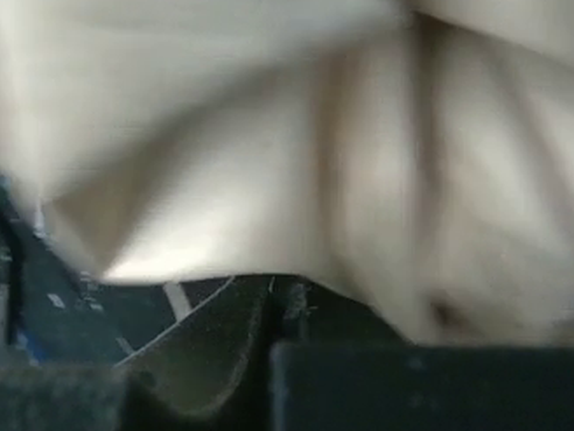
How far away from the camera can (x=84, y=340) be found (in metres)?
0.36

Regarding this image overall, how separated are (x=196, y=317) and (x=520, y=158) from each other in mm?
45

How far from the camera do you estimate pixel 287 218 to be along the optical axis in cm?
8.8

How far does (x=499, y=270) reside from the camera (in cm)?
9.7

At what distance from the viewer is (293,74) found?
3.24 inches

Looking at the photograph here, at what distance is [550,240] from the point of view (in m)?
0.09

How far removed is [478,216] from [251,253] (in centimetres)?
2.9

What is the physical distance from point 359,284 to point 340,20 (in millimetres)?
36

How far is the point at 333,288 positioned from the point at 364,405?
0.07 metres

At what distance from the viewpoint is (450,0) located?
7.9 cm

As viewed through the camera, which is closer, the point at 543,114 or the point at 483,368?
the point at 483,368

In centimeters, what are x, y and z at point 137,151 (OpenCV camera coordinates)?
(-1.7, -0.7, 8.7)

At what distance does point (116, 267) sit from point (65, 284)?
0.922 ft

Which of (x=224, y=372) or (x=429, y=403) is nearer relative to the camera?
(x=429, y=403)

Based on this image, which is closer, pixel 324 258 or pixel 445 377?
pixel 445 377

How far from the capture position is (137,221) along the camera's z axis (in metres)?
0.09

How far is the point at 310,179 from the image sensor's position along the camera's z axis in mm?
87

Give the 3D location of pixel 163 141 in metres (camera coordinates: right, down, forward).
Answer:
(-0.014, -0.009, 0.086)

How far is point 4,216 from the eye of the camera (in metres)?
0.41

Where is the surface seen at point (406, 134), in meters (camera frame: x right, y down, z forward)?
(0.014, -0.010, 0.088)
